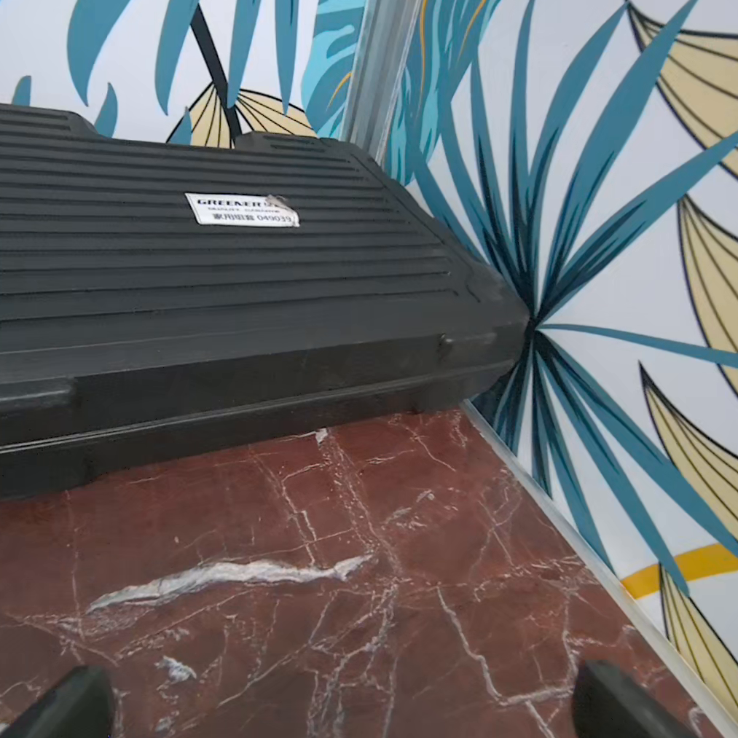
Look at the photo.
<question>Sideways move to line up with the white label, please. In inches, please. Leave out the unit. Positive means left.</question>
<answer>2.6</answer>
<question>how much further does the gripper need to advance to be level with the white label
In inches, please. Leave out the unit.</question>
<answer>10.8</answer>
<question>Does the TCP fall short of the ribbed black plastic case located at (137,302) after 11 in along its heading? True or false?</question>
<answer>False</answer>
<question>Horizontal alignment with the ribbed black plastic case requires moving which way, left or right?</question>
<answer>left</answer>
